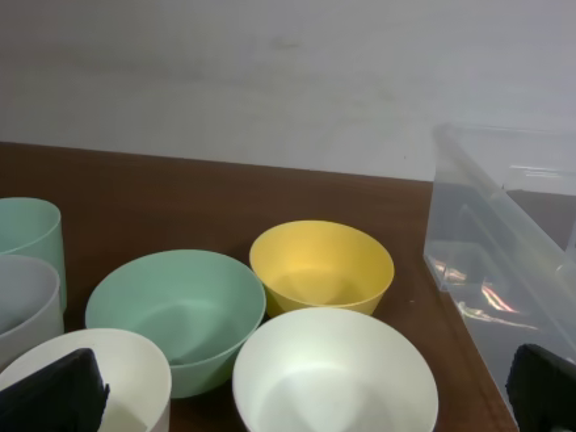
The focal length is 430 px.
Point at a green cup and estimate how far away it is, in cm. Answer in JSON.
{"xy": [1, 226], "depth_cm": 30.9}
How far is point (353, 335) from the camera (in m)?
0.29
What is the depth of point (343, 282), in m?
0.40
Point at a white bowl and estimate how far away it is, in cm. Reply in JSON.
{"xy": [337, 390], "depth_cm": 28.9}
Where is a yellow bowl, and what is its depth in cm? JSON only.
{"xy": [323, 265], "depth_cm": 40.9}
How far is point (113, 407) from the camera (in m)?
0.22
